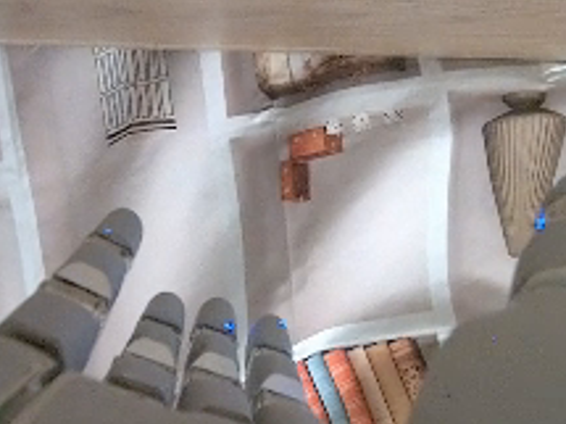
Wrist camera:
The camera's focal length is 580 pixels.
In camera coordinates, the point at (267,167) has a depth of 525 mm.
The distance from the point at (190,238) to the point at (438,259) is 226 mm.
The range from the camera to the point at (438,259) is 537 mm.
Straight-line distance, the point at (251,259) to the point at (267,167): 77 mm.
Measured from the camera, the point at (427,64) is 526 mm away.
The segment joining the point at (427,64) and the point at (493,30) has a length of 72 mm.
